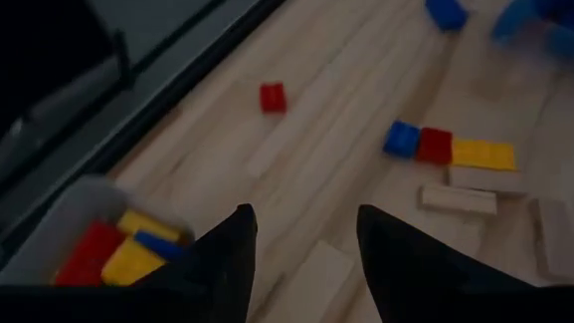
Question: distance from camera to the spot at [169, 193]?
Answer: 36.5 centimetres

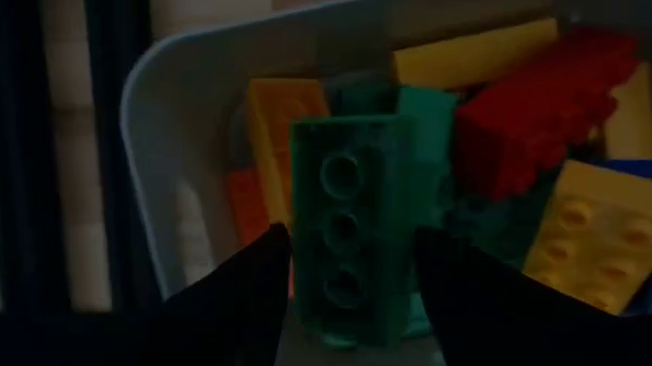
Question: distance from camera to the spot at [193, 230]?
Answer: 13.0 centimetres

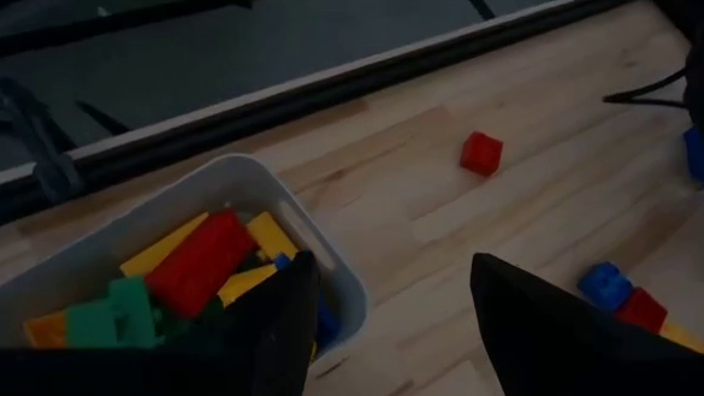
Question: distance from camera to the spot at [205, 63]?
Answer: 135.8 centimetres

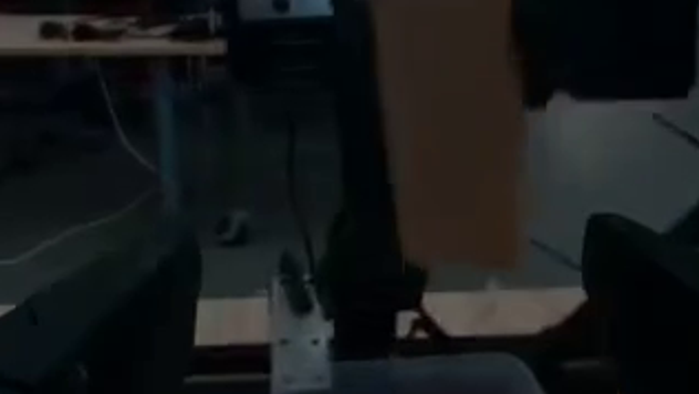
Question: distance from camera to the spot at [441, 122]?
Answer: 13.4 centimetres

